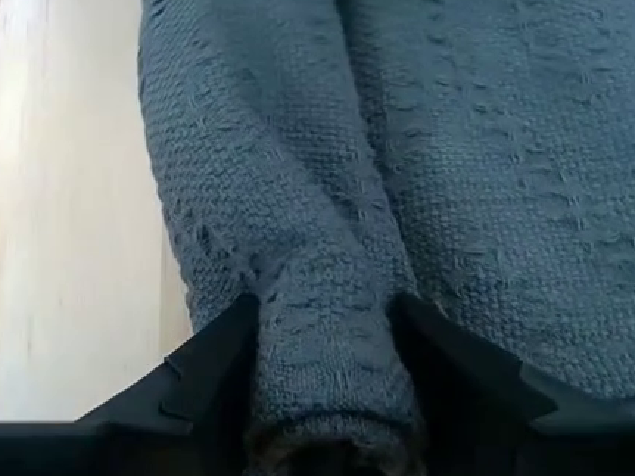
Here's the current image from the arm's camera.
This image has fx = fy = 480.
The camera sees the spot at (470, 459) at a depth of 73 mm.
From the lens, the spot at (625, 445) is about 45 mm away.
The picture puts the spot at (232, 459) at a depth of 75 mm.
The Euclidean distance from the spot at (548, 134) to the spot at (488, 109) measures 19 mm.
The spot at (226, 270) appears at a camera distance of 99 mm.
